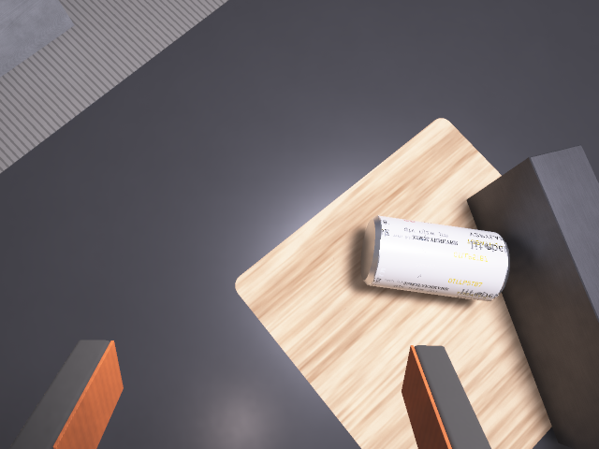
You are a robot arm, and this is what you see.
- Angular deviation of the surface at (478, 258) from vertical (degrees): 87 degrees
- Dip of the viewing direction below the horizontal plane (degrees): 75 degrees
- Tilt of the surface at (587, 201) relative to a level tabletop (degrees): 0 degrees
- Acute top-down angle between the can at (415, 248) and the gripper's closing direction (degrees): 6 degrees
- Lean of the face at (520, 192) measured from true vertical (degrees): 0 degrees
